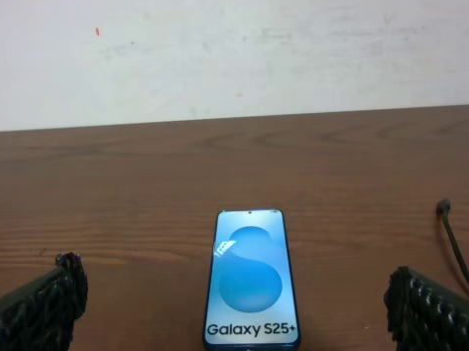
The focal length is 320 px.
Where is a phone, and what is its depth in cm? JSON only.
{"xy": [250, 322], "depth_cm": 25.0}
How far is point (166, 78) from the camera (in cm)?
56.6
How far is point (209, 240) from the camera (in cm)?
34.1
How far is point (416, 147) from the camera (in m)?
0.488
